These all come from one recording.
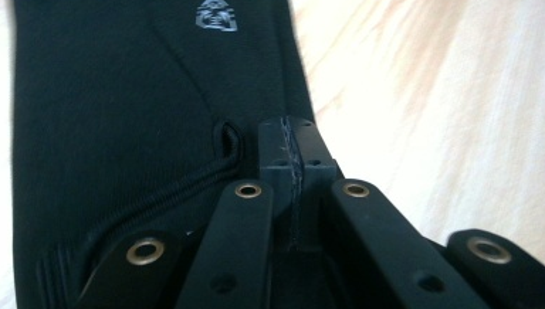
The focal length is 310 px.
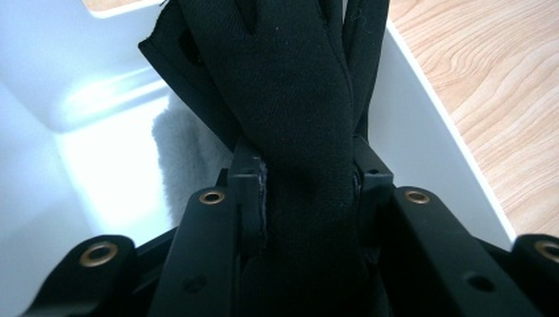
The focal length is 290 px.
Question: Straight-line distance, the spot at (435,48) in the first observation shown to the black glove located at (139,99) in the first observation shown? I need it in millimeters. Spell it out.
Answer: One hundred fifty-two millimetres.

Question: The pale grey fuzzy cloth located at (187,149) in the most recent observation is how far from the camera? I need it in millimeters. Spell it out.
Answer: One hundred ninety-seven millimetres.

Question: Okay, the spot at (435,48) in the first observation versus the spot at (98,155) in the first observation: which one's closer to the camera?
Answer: The spot at (98,155) in the first observation.

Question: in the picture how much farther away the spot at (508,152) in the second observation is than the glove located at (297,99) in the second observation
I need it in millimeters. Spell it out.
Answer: One hundred eighty-four millimetres.

